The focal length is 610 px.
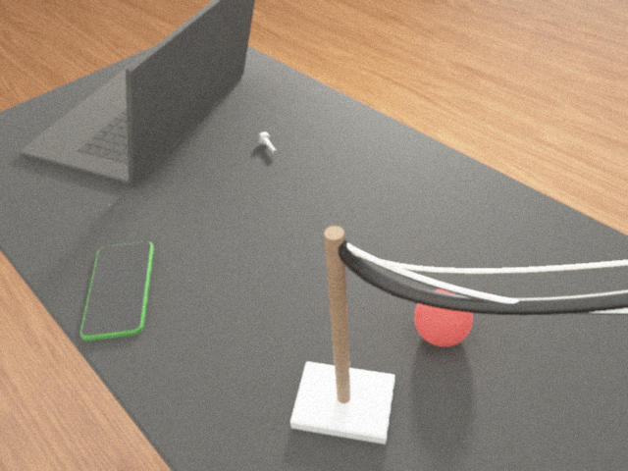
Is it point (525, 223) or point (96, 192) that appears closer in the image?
point (525, 223)

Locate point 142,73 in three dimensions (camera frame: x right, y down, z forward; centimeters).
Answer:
(-21.7, -20.6, 76.6)

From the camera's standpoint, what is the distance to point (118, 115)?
102.8 cm

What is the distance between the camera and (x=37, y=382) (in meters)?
1.571

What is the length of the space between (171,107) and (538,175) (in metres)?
1.493

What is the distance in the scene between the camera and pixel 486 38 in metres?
2.734

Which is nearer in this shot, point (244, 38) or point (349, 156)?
point (349, 156)

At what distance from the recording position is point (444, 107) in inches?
92.90

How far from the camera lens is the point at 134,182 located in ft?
2.944

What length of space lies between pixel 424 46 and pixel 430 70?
210 millimetres

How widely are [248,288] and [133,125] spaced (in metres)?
0.275

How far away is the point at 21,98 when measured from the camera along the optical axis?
262.2 cm

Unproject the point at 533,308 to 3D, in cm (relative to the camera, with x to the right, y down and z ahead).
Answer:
(16.5, 5.5, 45.5)

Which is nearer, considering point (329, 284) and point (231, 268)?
point (329, 284)

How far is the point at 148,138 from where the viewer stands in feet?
2.858

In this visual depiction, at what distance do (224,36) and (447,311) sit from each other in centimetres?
57.5

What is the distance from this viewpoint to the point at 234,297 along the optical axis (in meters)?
0.737
